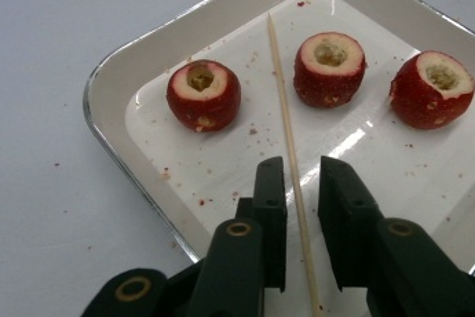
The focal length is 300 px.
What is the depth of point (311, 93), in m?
0.121
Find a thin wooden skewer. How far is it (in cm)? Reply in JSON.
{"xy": [309, 265], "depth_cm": 10.4}
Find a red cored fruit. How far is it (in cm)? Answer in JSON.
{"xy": [434, 102], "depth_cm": 11.2}
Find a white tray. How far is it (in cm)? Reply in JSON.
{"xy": [453, 177], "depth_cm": 12.0}
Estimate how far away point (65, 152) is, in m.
0.125
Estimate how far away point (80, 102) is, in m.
0.136
